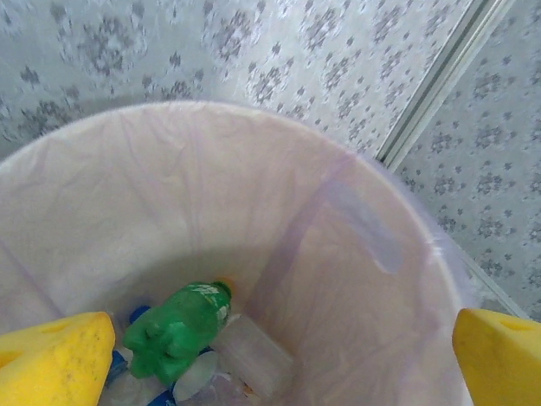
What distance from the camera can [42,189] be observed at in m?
0.201

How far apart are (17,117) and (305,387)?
35.8 cm

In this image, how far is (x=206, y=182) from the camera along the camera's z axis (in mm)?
297

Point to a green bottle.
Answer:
[182,326]

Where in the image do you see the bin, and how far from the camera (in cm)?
(194, 192), 30.4 cm

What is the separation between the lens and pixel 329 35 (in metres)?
0.400

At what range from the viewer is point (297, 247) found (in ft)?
1.053

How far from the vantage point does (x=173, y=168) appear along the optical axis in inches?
10.79

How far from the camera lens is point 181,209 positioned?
0.314 meters

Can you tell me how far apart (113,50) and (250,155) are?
14.2 cm

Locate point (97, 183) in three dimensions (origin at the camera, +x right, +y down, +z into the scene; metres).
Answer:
(-0.122, -0.013, 0.239)

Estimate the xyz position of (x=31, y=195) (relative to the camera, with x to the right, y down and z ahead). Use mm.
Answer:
(-137, -4, 196)

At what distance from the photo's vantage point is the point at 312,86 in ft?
1.483

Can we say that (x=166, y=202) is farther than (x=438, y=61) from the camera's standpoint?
No

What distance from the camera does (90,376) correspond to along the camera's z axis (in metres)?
0.084

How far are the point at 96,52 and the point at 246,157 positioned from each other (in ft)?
0.481

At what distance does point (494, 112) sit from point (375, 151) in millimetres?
235

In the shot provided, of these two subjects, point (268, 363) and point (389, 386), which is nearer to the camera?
point (389, 386)

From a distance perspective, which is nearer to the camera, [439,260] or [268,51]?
[439,260]
